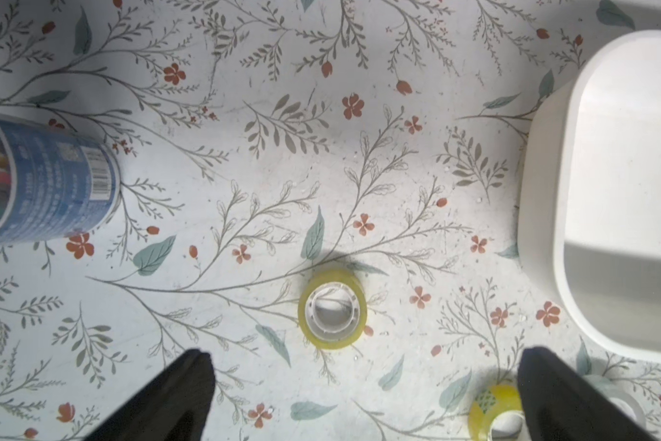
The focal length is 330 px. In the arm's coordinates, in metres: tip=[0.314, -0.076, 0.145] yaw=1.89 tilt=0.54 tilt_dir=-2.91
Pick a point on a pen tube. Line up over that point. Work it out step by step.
Pen tube: at (48, 181)
Going straight down, the gripper lands at: (352, 273)
Gap right in the picture ≈ -0.163 m
Gap up in the picture ≈ 0.056 m
Picture right, in the arm's axes = (cos(yaw), sin(yaw)) = (cos(1.89), sin(1.89)) = (-0.314, 0.949)
Picture up, in the arm's axes = (-sin(yaw), cos(yaw)) = (-0.949, -0.314)
Move = gap right * picture right + gap up * picture up = -0.163 * (-0.314, 0.949) + 0.056 * (-0.949, -0.314) = (-0.002, -0.172) m
Goal = tip + move = (0.314, -0.076) + (-0.002, -0.172) = (0.312, -0.248) m
Distance to move = sqrt((-0.002)^2 + (-0.172)^2) = 0.172 m
Lined up before moving (within 0.02 m)? 0.172 >= 0.02, so no
